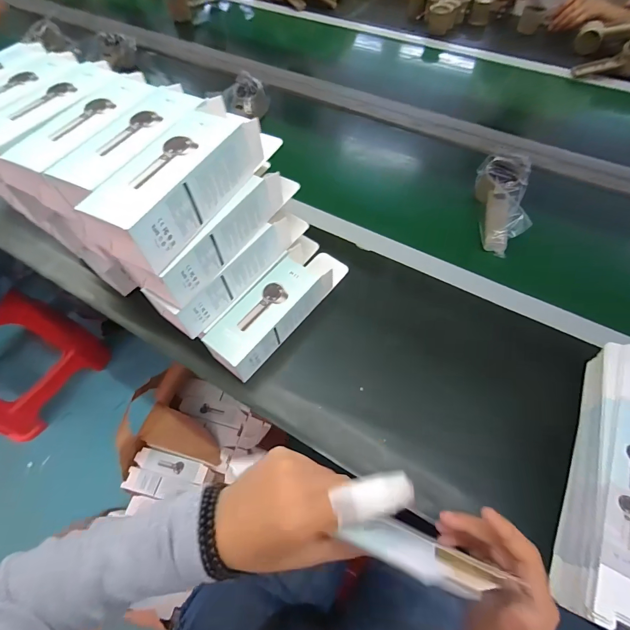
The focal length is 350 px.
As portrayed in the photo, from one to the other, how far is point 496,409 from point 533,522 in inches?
5.36

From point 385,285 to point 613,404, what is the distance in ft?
0.996

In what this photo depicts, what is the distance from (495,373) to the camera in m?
0.492

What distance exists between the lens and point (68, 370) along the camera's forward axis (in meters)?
1.151

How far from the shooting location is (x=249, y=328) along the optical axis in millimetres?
429

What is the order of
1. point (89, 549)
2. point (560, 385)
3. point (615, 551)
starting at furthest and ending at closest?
point (560, 385), point (615, 551), point (89, 549)

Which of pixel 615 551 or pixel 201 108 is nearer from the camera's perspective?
pixel 615 551

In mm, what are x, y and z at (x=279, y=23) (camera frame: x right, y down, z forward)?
(-134, -1112, 1323)

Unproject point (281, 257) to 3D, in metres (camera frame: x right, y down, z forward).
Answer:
(-0.047, -0.081, 0.484)

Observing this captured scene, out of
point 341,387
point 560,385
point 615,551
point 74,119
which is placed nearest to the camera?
point 615,551

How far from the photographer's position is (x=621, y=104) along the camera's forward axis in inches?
35.40

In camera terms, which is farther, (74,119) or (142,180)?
(74,119)

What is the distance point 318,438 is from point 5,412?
108.0 cm

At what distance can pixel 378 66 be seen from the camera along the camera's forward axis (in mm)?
1496

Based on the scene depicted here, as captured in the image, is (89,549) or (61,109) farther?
(61,109)

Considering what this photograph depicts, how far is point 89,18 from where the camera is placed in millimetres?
1057

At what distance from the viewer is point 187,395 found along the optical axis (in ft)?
3.724

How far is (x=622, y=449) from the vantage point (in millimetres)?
335

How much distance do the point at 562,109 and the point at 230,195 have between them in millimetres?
1156

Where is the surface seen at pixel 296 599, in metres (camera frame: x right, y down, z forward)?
(-0.024, 0.364, 0.444)

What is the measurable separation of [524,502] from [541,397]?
128 mm

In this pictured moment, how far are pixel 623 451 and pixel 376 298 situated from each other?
1.082 feet

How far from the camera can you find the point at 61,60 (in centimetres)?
42.7
